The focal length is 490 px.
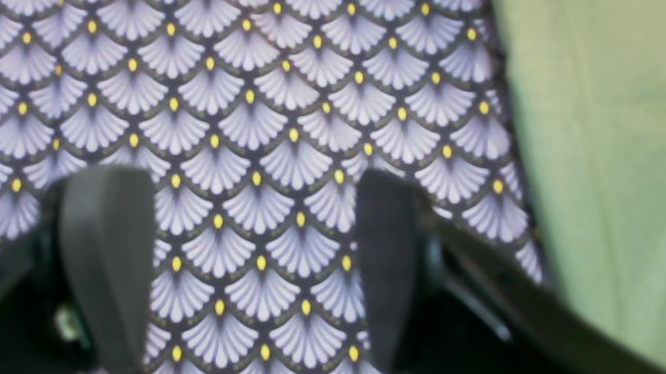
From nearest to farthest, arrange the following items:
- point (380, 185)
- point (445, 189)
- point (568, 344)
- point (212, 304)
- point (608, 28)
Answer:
point (568, 344) → point (380, 185) → point (212, 304) → point (445, 189) → point (608, 28)

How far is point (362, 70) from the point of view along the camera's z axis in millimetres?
259

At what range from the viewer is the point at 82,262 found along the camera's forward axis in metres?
0.077

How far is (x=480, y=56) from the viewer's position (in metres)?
0.268

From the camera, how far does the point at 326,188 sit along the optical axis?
23.2 cm

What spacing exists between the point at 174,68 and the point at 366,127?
0.100 metres

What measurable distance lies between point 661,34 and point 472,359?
0.882 feet

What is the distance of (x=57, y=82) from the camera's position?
0.230m

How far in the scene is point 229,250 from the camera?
219mm

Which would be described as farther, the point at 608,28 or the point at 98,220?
the point at 608,28

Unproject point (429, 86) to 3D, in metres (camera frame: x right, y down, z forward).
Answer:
(0.046, -0.049, 0.261)

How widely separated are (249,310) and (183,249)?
0.135 feet

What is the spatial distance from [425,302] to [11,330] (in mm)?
68

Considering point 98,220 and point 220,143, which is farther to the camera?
point 220,143

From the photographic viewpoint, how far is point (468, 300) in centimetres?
7.9

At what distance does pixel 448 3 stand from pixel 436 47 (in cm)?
2.7

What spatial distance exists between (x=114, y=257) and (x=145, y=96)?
0.561 feet

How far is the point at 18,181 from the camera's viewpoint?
0.210 m

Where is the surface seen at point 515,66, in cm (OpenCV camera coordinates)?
(8.5, -5.6, 25.9)

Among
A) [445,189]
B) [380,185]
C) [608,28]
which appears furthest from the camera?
[608,28]

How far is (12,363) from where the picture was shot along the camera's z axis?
0.067 meters

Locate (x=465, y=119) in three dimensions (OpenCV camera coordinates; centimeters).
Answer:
(6.2, -3.2, 25.6)

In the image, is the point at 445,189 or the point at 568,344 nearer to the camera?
the point at 568,344
